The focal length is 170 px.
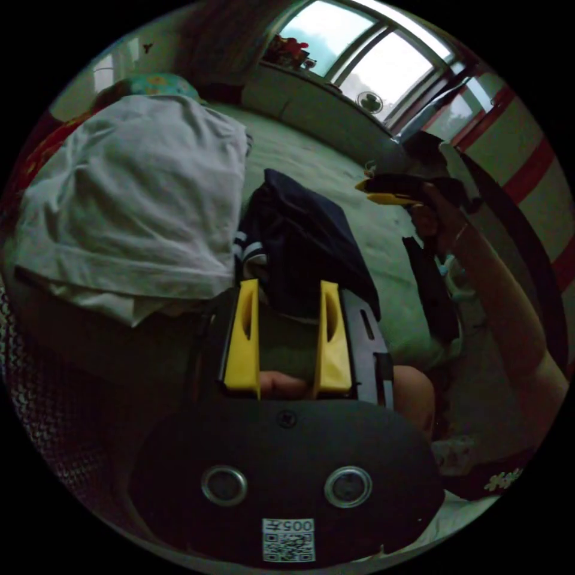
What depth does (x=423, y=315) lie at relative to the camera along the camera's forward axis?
471 millimetres

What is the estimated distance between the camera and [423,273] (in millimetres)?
555

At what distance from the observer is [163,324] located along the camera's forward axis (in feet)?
0.60

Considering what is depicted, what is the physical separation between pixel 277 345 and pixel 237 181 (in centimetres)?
25.8

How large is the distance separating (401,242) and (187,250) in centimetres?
81.4

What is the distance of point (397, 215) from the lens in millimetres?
879

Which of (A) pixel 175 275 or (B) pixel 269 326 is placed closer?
(A) pixel 175 275

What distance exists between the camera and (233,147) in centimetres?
21.9

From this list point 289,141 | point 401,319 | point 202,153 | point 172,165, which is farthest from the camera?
point 289,141

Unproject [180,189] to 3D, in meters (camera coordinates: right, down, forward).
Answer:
(-0.130, -0.122, 0.153)

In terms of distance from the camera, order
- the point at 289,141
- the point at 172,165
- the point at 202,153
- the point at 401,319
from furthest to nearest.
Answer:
the point at 289,141
the point at 401,319
the point at 202,153
the point at 172,165

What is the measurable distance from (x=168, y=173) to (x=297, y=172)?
47.5 cm

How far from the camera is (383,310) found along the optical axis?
1.231ft

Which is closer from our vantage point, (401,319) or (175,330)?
(175,330)

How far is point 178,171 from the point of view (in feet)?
0.48

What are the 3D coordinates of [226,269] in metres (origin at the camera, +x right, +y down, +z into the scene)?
(-0.082, -0.029, 0.207)

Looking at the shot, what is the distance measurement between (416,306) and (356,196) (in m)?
0.51

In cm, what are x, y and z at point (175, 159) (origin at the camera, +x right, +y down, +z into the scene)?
(-14.1, -16.4, 13.9)

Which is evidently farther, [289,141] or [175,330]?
[289,141]

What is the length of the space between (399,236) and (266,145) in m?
0.70

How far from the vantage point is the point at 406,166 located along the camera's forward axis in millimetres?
1321

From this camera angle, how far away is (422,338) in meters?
0.42

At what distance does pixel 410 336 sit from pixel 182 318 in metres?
0.53
